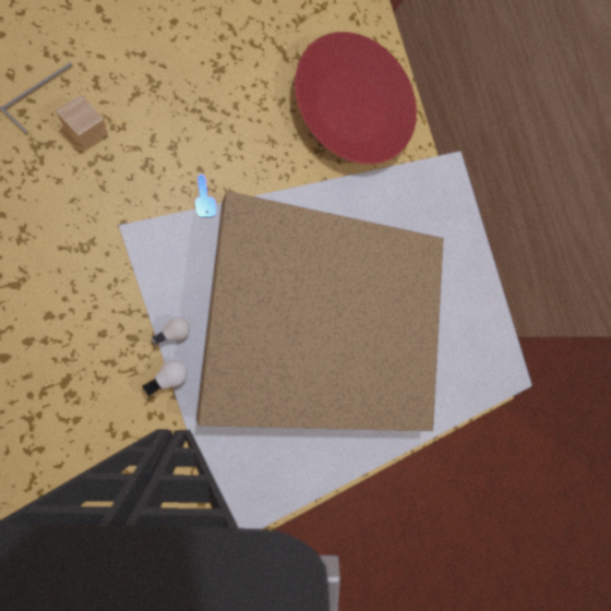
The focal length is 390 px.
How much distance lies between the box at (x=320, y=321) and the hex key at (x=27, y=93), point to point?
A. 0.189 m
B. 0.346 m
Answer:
B
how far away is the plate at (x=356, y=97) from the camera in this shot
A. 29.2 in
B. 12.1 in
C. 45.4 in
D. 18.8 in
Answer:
D
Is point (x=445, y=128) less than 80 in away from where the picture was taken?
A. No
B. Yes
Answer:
B
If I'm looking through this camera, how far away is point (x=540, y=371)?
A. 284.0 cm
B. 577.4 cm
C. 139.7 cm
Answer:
C
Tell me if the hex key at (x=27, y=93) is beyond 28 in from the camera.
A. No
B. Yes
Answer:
A
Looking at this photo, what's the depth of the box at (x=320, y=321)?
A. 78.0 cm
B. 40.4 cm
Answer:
B
